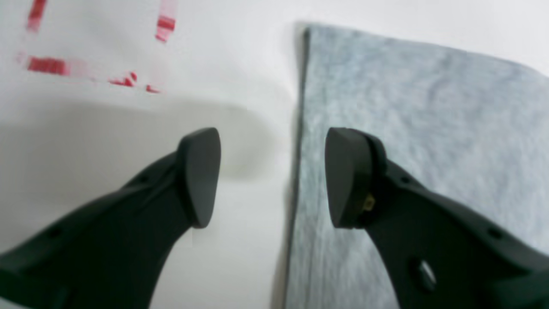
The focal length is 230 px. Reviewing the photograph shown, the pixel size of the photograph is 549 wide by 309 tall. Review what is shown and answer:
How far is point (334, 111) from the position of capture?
14.4cm

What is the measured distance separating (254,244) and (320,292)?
1.90 inches

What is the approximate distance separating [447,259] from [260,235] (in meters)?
0.094

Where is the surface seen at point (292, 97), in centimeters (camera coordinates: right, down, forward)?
(0.8, -3.6, 14.1)

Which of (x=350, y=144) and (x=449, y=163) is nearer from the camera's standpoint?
(x=350, y=144)

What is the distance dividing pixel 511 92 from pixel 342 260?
0.166 meters

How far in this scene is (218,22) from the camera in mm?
138

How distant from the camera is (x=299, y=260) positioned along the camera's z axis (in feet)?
0.445

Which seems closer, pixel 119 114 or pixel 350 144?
pixel 350 144

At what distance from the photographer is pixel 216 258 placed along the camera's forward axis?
0.428 ft

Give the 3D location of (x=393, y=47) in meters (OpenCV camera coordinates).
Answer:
(0.074, -0.071, 0.151)

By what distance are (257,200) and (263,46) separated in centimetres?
9.2

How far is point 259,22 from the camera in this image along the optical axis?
141mm

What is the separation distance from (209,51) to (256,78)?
0.031 meters

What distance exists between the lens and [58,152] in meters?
0.124

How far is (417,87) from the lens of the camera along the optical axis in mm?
151

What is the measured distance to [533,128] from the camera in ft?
0.530

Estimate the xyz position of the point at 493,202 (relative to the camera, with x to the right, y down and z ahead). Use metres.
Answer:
(0.143, 0.030, 0.154)

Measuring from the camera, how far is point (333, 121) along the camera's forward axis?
143mm

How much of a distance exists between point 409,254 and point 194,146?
0.264 ft
